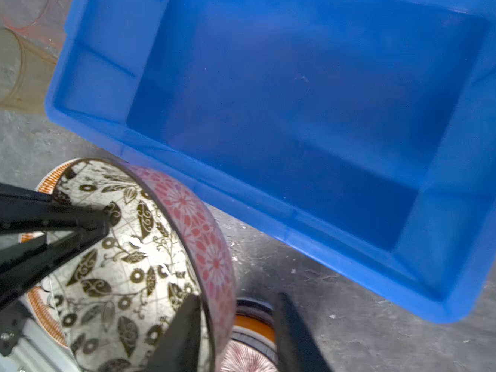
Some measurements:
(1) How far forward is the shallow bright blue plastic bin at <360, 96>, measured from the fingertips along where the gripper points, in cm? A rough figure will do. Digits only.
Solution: 19
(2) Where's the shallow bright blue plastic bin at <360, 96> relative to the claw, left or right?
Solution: right
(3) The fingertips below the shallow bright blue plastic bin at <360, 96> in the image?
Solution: yes
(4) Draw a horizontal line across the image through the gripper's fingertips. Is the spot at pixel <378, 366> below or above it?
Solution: below
